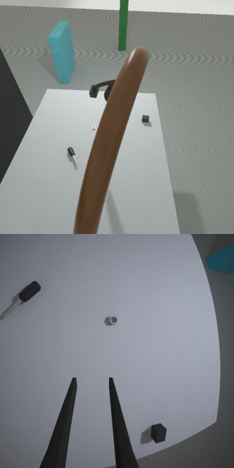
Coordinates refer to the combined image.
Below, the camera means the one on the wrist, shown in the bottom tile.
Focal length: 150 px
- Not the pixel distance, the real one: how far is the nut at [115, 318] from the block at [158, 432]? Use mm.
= 258
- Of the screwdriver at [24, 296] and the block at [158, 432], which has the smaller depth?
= screwdriver
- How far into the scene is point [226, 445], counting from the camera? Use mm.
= 1531
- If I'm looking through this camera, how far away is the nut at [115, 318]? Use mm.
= 278
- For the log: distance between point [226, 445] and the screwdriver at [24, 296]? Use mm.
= 2694
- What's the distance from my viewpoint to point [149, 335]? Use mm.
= 303
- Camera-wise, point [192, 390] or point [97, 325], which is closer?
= point [97, 325]
